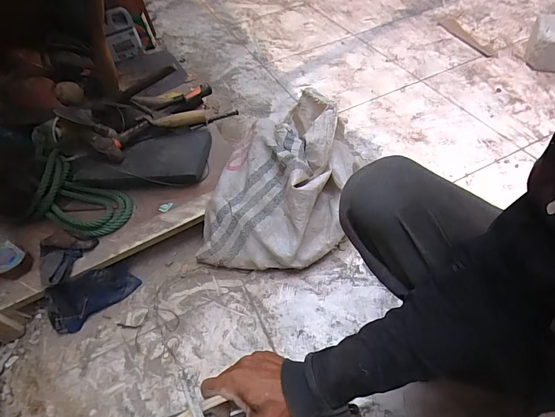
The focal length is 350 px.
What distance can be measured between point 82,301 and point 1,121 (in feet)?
1.933

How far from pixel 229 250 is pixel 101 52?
2.440 ft

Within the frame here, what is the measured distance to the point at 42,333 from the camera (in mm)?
737

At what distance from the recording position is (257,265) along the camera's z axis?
74.5cm

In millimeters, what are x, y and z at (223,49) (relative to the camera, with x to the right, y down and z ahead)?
(-209, -622, 1401)

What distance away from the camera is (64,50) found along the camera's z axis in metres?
1.068

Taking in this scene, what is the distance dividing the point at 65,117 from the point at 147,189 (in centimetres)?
29.2

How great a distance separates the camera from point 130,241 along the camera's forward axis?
75.7cm

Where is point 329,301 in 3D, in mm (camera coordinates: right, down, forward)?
(104, 185, 702)

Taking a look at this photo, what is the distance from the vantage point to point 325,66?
124.0 centimetres

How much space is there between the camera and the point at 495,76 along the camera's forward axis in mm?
1090

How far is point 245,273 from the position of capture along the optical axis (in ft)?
2.499

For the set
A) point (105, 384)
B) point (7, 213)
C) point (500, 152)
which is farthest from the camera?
point (500, 152)

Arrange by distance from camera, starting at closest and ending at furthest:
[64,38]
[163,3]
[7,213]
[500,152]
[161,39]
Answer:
[7,213], [500,152], [64,38], [161,39], [163,3]

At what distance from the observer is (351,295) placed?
27.65 inches

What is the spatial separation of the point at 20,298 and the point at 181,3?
1528 mm

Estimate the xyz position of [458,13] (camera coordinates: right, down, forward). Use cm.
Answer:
(72.9, -78.0, 138.7)

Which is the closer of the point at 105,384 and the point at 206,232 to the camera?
the point at 105,384

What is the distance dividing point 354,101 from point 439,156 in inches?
12.92

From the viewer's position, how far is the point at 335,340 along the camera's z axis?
2.142 feet

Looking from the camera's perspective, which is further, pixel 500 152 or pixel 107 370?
pixel 500 152

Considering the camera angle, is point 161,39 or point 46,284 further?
point 161,39

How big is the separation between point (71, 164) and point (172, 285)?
1.273 ft
